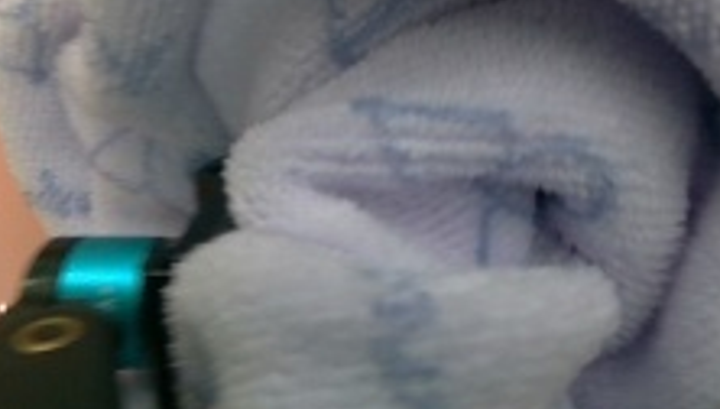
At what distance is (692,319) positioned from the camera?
73 millimetres

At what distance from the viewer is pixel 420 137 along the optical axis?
65mm

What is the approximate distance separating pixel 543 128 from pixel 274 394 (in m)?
0.034

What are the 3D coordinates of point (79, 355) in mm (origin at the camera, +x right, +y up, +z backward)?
(-26, -14, -67)

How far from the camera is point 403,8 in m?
0.068

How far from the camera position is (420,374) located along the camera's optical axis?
63 mm

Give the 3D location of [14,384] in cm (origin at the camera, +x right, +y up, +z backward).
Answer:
(-3.0, -1.6, -6.4)

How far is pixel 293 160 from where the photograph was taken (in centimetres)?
6.9

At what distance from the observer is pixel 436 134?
6.5 centimetres

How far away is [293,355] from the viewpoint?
0.064 m

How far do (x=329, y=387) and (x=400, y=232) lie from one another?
0.016 meters

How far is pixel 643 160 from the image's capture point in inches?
2.59

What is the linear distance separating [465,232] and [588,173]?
0.50 inches
